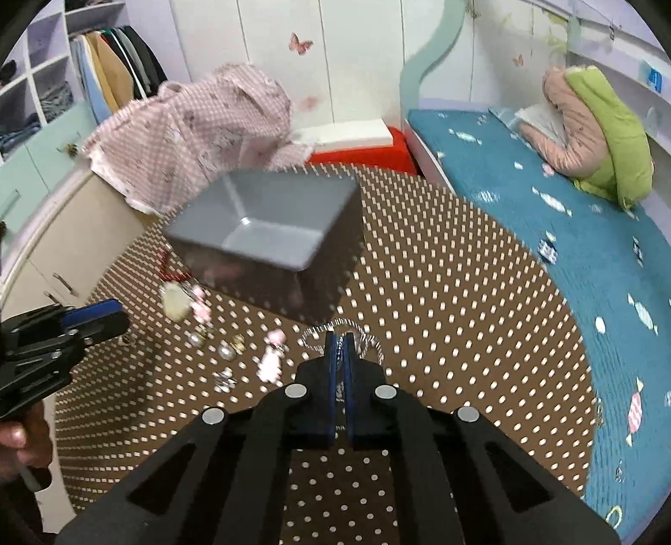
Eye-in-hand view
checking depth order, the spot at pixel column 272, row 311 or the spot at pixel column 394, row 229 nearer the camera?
the spot at pixel column 272, row 311
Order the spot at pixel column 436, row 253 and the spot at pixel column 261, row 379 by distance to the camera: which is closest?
the spot at pixel column 261, row 379
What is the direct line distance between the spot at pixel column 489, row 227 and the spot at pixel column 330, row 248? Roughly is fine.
about 17 centimetres
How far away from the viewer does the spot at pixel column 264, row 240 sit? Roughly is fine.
about 26 centimetres
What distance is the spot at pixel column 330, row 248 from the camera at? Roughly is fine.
about 16 centimetres
